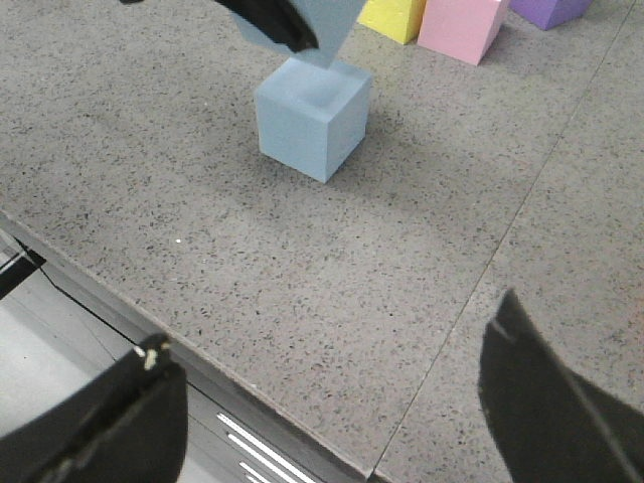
left or right of the gripper, the pink cube at pixel (459, 29)? Answer: right
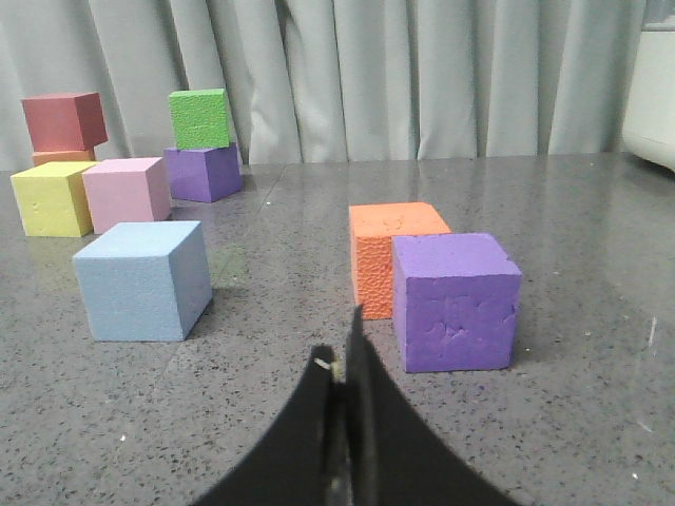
left or right of the gripper, the pink cube at pixel (128, 190)? Answer: left
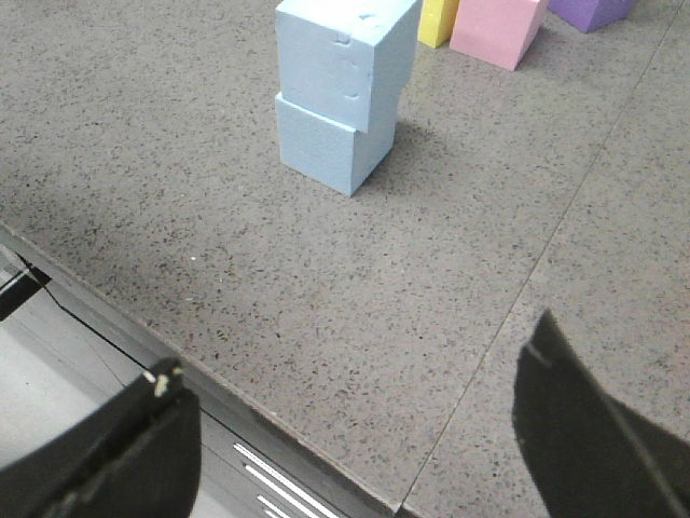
left or right of the gripper, the pink cube at pixel (494, 31)? Answer: right
